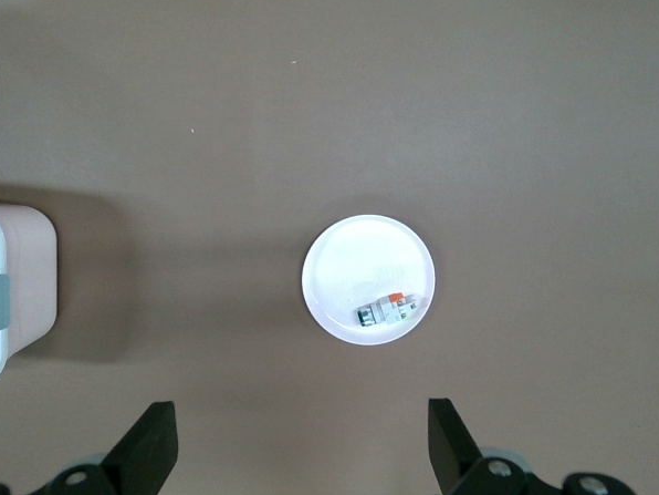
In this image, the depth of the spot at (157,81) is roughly 23.1 inches.
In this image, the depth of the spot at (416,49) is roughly 22.4 inches.
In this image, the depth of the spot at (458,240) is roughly 23.7 inches.
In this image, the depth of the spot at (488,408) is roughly 24.9 inches.
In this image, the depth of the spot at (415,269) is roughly 23.8 inches.
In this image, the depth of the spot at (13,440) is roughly 26.3 inches.
